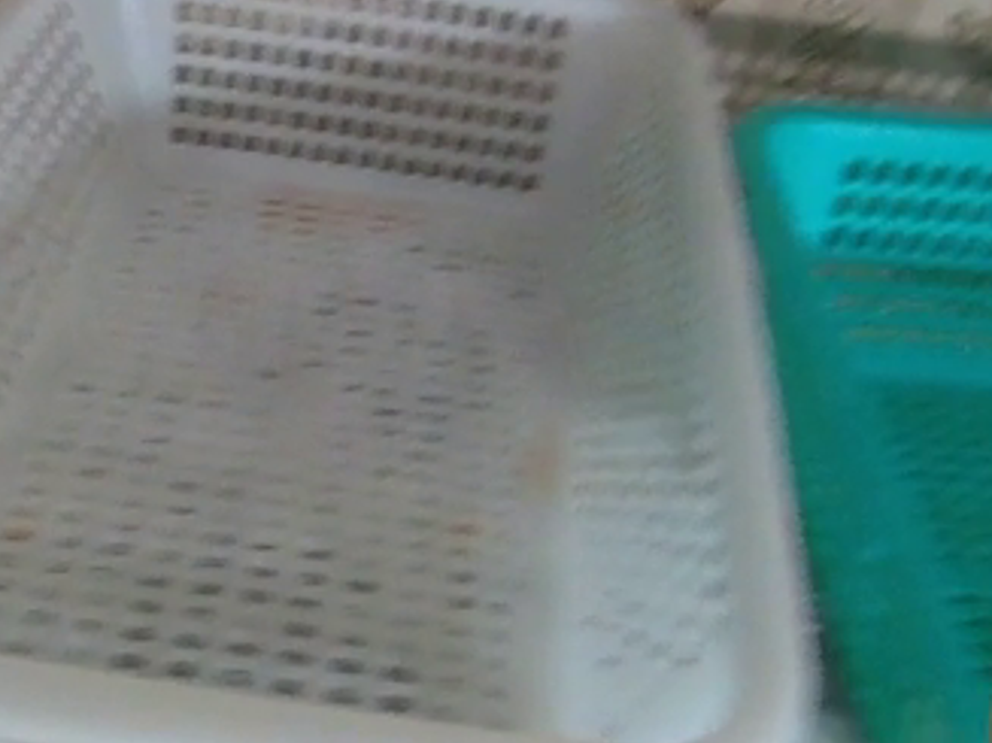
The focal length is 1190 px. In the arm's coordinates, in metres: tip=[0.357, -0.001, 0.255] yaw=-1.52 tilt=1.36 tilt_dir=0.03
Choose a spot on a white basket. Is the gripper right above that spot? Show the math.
White basket: at (259, 398)
Where the gripper would land: below the picture
Offset right in the picture ≈ -0.030 m
Offset up in the picture ≈ 0.260 m
Picture right, in the arm's axes = (cos(yaw), sin(yaw)) = (cos(-1.52), sin(-1.52)) = (0.051, -0.999)
Picture up, in the arm's axes = (-sin(yaw), cos(yaw)) = (0.999, 0.051)
Move = offset right * picture right + offset up * picture up = -0.030 * (0.051, -0.999) + 0.260 * (0.999, 0.051) = (0.258, 0.043) m
New position = tip + move = (0.357, -0.001) + (0.258, 0.043) = (0.615, 0.042) m
Length of the move = sqrt(0.258^2 + 0.043^2) = 0.262 m
Lined up (within 0.02 m)? 0.262 >= 0.02, so no
